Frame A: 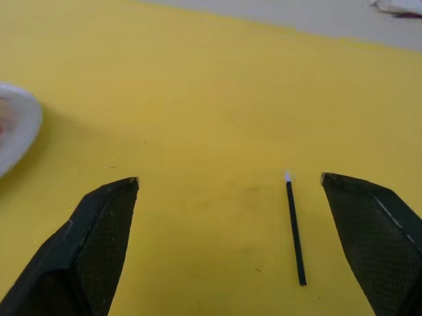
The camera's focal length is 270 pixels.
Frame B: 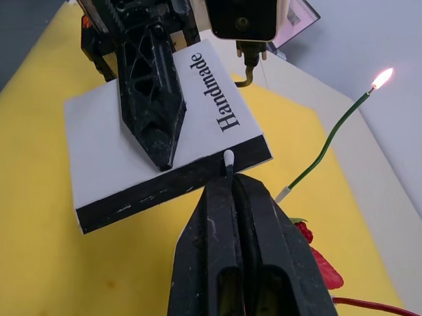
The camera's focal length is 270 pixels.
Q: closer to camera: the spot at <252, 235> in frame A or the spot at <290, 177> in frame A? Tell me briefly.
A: The spot at <252, 235> in frame A is nearer the lens.
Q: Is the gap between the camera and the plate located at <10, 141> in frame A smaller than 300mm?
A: Yep
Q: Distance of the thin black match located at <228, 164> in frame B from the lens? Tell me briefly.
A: It's 106mm away.
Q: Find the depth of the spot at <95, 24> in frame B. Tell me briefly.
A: About 126mm from the camera.
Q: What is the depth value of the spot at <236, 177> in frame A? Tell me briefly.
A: Roughly 156mm from the viewpoint.
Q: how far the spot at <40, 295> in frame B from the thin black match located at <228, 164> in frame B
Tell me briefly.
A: Around 151mm, point to point.
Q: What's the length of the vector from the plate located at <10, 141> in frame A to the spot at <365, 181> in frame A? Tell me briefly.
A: Around 175mm.
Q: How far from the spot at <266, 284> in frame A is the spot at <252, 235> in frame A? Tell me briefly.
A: Roughly 24mm in a straight line.
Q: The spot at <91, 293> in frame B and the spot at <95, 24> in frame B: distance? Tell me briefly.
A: roughly 166mm
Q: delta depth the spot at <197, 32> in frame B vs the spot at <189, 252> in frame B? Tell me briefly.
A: Around 76mm deeper.
